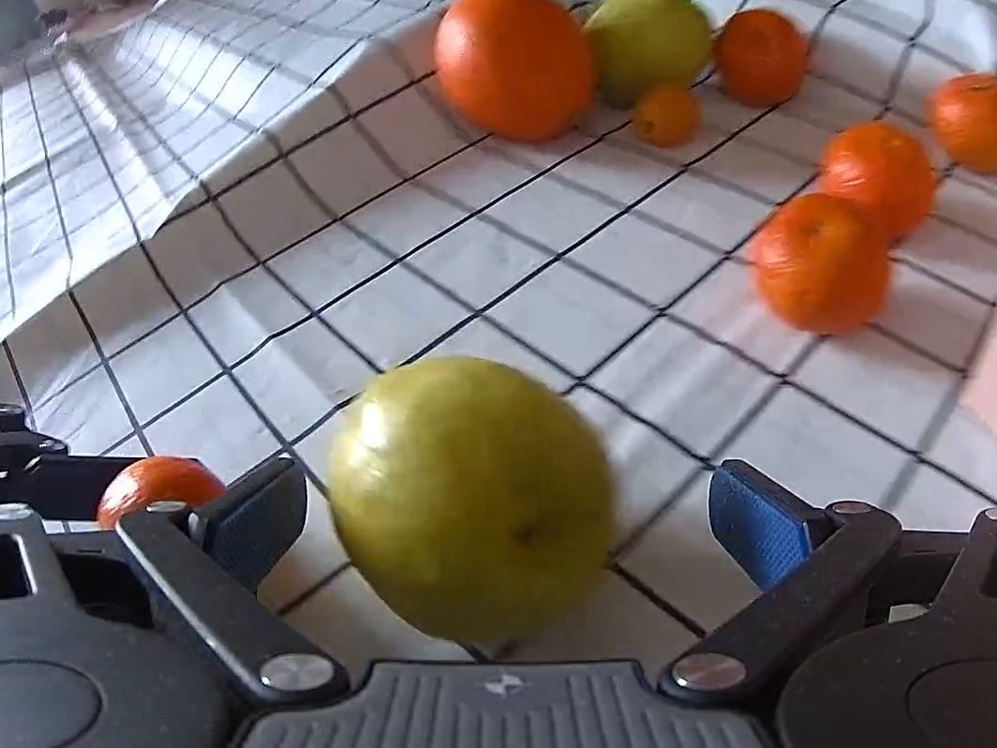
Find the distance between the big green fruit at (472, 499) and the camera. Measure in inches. 4.8 in
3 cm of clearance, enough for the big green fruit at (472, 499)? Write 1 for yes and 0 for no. 0
